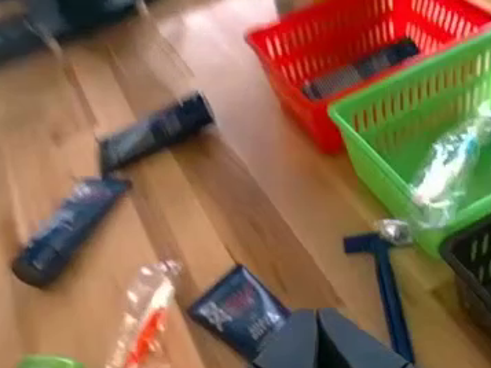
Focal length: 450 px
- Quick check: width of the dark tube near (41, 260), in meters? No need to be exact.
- 0.03 m
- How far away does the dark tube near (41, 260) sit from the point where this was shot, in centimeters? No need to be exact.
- It's about 29 cm away.
